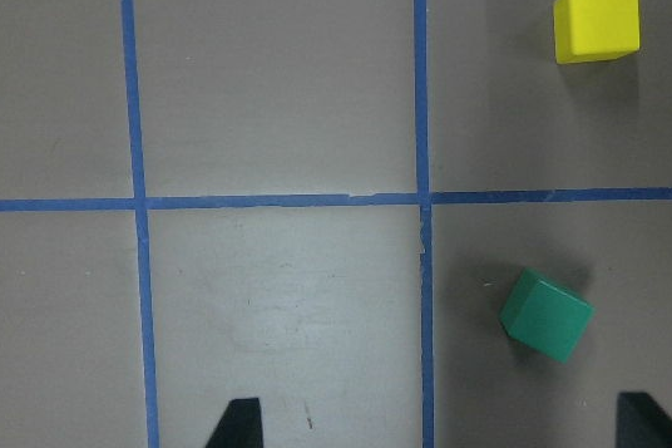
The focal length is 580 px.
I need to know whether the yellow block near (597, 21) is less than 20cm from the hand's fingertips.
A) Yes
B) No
B) No
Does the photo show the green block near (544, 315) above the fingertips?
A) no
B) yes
B) yes
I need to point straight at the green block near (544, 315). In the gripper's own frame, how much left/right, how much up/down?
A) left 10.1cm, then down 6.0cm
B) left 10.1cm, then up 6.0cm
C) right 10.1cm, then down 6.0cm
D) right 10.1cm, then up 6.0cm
C) right 10.1cm, then down 6.0cm
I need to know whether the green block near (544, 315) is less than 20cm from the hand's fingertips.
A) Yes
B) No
B) No
